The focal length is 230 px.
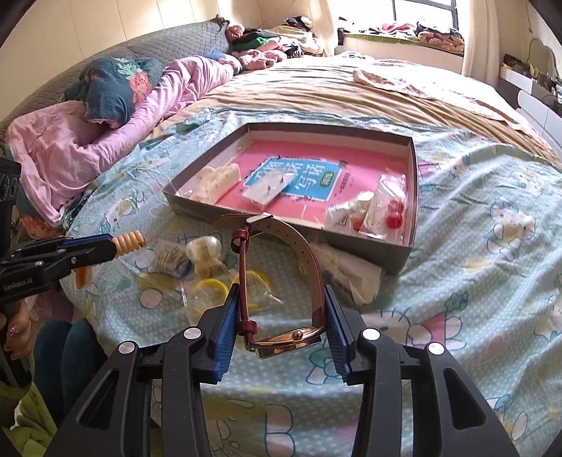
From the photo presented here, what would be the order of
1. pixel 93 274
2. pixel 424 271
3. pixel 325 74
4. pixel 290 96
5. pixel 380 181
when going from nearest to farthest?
pixel 424 271
pixel 380 181
pixel 93 274
pixel 290 96
pixel 325 74

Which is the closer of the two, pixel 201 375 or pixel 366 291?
pixel 201 375

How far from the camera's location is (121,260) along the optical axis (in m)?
0.254

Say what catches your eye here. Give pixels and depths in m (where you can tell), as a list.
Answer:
- wristwatch (283,341): 0.093 m
- pink quilt (62,154)
- coil (130,241): 0.155 m
- box (357,247): 0.180 m

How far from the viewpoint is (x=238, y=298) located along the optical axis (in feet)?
0.357

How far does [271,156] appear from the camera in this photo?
1.186 ft

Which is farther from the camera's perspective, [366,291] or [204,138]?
[204,138]

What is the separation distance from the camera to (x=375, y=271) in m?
0.175

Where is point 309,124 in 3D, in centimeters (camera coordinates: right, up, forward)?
(4.8, 18.0, 35.9)

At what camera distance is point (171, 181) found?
29.2cm

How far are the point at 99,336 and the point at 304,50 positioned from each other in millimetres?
2497

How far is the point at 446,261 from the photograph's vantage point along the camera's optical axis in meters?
0.182

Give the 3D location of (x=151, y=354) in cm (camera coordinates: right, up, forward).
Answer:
(-4.9, -4.8, 6.6)

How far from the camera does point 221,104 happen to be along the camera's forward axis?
0.715 metres

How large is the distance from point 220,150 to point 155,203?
142mm

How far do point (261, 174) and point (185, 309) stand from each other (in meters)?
0.214

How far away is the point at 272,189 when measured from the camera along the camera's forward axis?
10.89 inches

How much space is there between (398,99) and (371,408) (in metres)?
0.698
